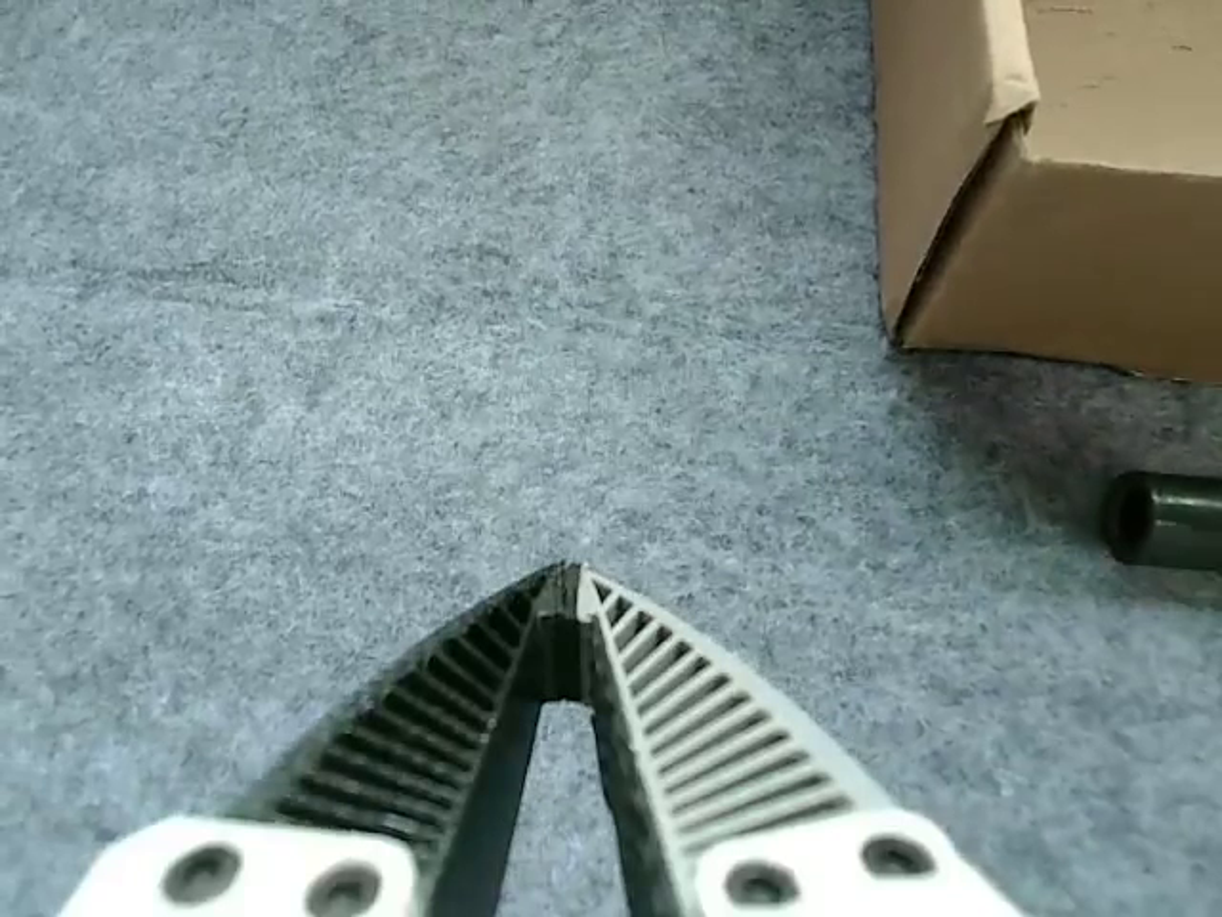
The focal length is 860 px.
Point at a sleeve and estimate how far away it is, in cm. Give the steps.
Pixel: (1161, 518)
Edge pixels: (1158, 567), (1166, 473)
Span in the image = sqrt((1166 - 1158)^2 + (567 - 473)^2) = 94 px
Actual span ≈ 1.8 cm
Distance = focal length * actual span / span in the image = 860 * 1.8 / 94 = 16.5 cm
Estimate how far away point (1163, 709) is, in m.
0.155
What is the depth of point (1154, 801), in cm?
14.9
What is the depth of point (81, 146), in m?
0.216
